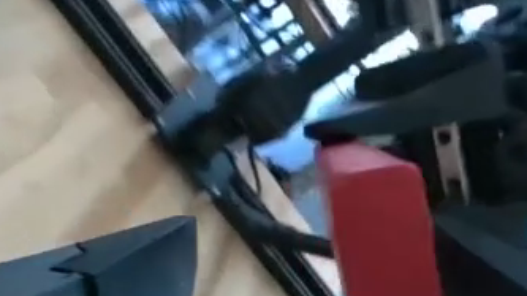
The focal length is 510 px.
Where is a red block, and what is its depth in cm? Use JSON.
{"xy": [372, 182], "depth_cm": 8.8}
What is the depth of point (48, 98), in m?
0.507
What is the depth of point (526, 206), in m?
0.186
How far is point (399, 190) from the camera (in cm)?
8.7
